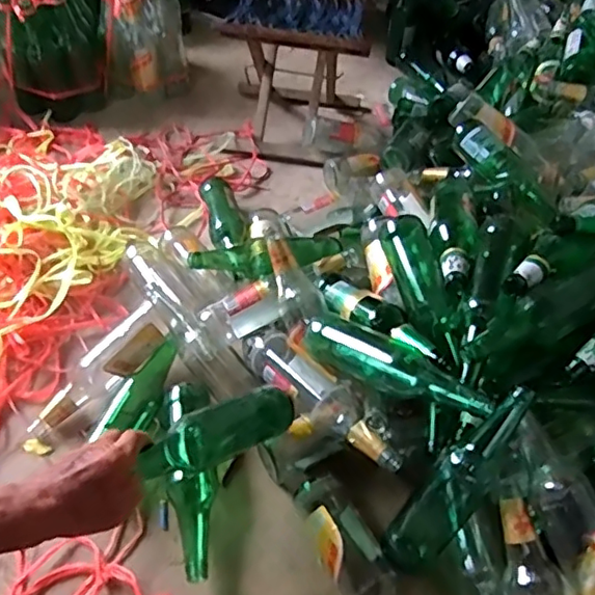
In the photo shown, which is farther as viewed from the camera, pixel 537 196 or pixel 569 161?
pixel 569 161

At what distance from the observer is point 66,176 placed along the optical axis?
1216 millimetres

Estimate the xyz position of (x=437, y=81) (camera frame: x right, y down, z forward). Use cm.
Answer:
(37.4, -57.7, 164.2)

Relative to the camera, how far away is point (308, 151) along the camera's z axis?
55.14 inches

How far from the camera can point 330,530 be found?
74.2 centimetres

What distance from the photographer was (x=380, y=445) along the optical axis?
2.466ft

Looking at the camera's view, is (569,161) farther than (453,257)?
Yes

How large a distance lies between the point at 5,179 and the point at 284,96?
2.397ft

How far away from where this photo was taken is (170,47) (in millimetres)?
1531

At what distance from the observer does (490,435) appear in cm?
70.5

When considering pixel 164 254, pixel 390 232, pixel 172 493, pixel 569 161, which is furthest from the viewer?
pixel 569 161

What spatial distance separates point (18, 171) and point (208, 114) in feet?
1.846

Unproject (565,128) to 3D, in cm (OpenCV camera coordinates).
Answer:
(56.2, -35.5, 129.3)

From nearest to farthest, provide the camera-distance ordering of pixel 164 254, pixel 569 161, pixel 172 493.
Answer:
pixel 172 493
pixel 164 254
pixel 569 161

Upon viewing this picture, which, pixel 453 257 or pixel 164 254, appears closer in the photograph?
pixel 453 257

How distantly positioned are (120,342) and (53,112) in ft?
2.755

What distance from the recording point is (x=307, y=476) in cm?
82.5

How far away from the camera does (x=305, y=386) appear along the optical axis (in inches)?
34.25

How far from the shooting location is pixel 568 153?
4.143ft

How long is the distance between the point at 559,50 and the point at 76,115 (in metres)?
1.167

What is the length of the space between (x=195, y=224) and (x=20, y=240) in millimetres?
326

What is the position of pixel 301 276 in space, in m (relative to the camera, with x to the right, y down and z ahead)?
(0.006, -0.031, 0.919)

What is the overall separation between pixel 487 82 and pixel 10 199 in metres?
1.080
